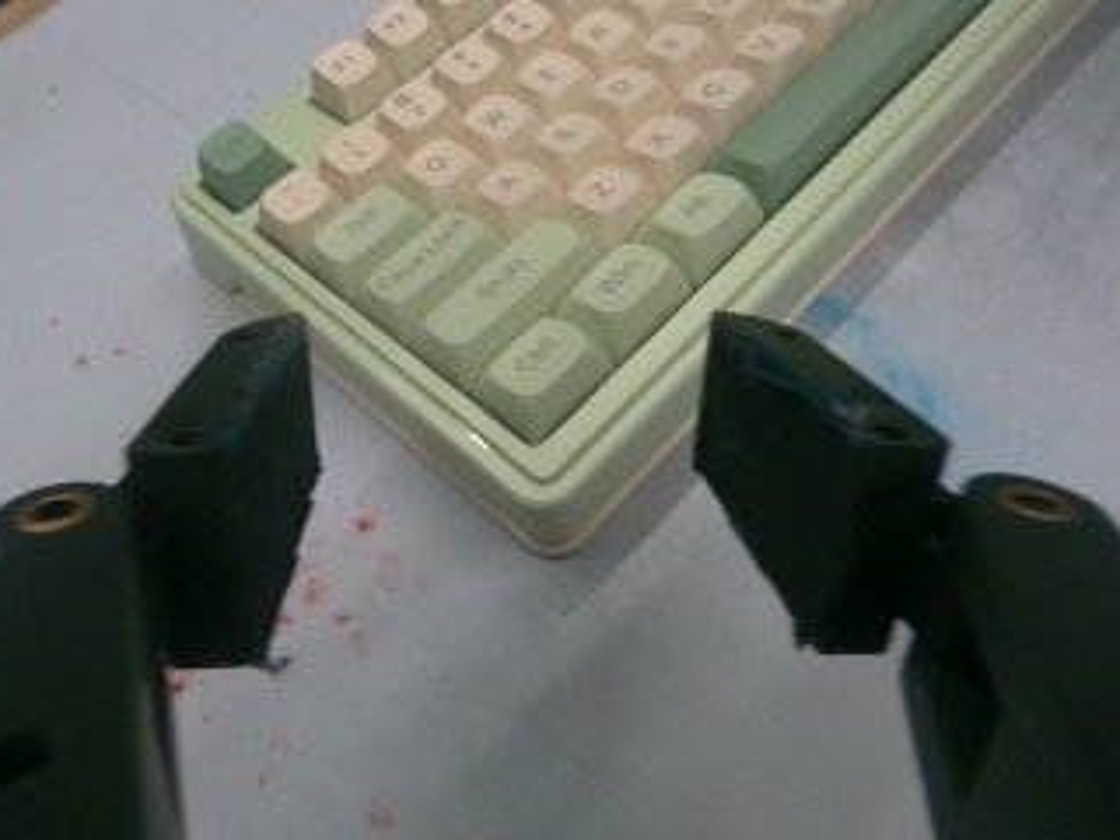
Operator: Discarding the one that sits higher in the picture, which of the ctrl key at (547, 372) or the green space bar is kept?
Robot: the ctrl key
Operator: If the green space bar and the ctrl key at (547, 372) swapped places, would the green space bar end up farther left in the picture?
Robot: yes
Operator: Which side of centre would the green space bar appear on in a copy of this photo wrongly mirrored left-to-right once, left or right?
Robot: left
